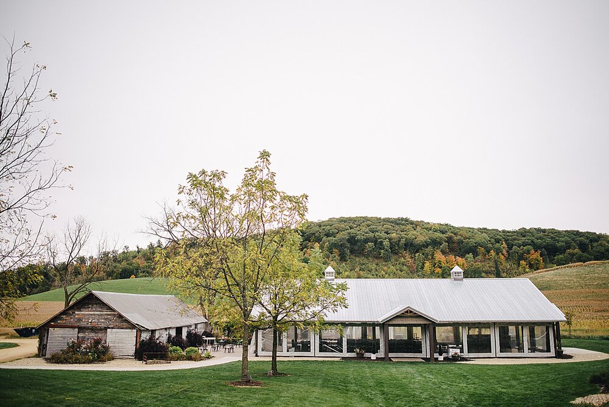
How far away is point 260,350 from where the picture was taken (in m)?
29.5

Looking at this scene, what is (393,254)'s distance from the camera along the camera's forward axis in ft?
262

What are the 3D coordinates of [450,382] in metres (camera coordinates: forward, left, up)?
(19.77, -6.28, -7.69)

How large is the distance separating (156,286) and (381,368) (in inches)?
1919

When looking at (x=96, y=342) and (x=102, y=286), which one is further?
(x=102, y=286)

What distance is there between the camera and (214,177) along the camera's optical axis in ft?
62.1

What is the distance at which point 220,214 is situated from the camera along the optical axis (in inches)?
746

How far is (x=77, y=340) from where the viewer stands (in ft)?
87.0

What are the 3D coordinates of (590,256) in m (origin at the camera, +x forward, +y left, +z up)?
(77.50, -48.07, -8.86)

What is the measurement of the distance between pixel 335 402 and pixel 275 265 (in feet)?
19.5

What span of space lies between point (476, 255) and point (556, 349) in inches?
2006

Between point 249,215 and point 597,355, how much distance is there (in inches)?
930

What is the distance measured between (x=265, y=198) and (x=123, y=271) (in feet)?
218

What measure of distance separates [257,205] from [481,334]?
18122 mm

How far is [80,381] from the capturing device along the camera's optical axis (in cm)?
1720

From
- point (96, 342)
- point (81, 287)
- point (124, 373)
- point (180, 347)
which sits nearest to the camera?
point (124, 373)

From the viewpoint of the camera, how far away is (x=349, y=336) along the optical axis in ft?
96.2

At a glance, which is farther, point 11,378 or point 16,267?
point 11,378

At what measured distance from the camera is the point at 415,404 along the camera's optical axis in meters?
16.3

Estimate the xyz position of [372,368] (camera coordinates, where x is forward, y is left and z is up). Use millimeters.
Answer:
(23906, -3522, -8544)

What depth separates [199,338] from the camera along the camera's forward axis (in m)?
35.0

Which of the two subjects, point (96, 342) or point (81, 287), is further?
point (81, 287)

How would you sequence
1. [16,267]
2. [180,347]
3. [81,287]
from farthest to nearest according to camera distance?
1. [81,287]
2. [180,347]
3. [16,267]
